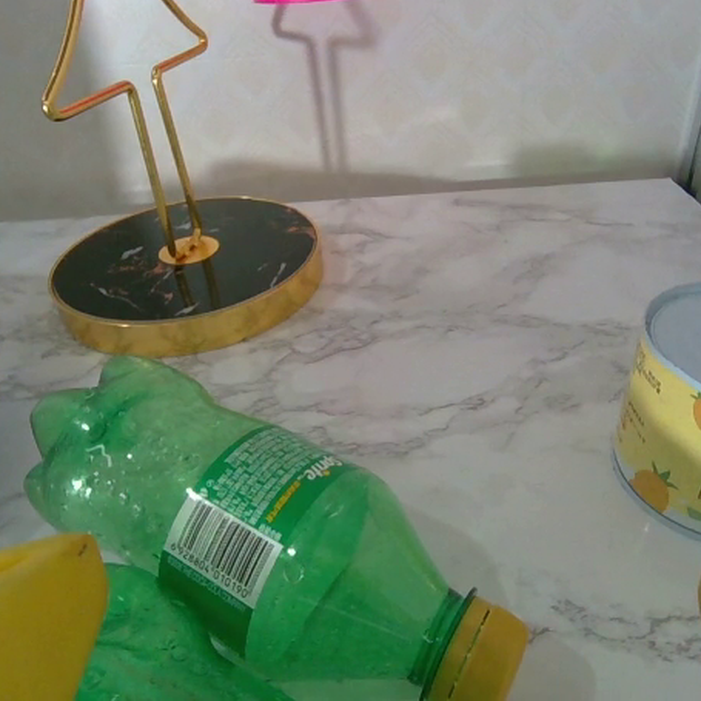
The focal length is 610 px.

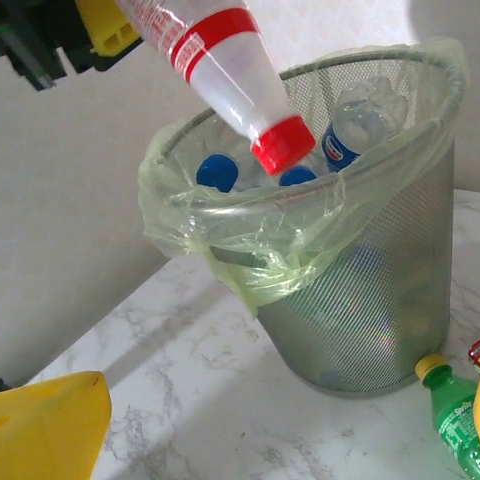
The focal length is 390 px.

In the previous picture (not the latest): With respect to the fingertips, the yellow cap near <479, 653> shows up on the right side of the frame.
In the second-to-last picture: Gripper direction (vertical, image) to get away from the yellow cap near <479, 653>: up.
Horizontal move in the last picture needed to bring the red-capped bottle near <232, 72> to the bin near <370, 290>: right.
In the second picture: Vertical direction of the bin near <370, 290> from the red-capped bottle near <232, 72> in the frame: down
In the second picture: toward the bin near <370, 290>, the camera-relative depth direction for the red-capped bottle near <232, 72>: farther
